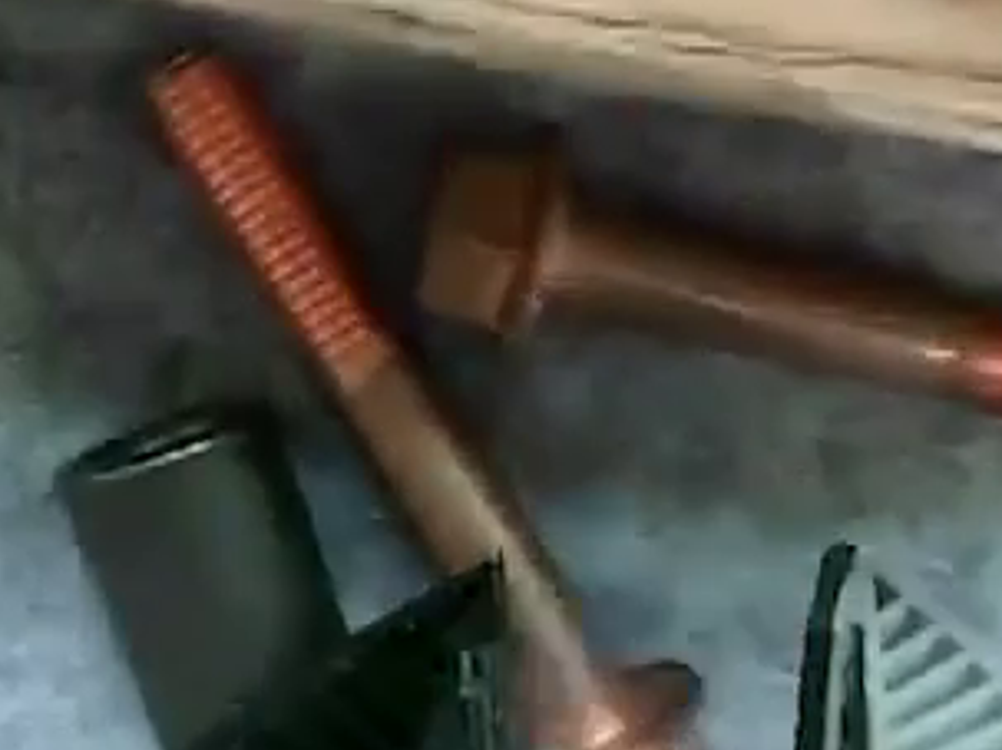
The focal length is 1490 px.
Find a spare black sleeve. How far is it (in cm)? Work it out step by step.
Pixel: (200, 553)
Endpoints: (105, 610), (313, 524)
Span in the image = √((313 - 105)² + (610 - 524)²) = 225 px
True span ≈ 1.7 cm
Depth = focal length × true span / span in the image = 1490 × 1.7 / 225 = 11.3 cm
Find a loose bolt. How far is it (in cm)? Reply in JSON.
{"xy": [395, 388], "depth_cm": 11.8}
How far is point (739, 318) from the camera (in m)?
0.118
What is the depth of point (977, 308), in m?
0.124
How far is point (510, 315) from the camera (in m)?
0.114
